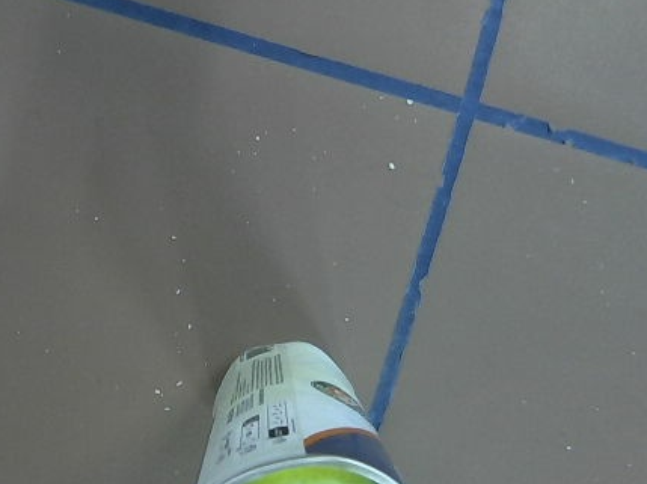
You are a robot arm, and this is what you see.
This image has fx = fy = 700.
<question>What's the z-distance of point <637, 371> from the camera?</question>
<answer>Around 42.0cm.</answer>
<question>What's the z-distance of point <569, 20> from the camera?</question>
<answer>Around 40.7cm.</answer>
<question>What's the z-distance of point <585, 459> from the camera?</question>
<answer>Around 41.9cm.</answer>
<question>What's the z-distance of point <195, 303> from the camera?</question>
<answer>Around 39.5cm.</answer>
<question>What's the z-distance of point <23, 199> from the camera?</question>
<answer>Around 38.5cm.</answer>
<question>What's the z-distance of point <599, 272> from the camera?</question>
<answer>Around 41.5cm.</answer>
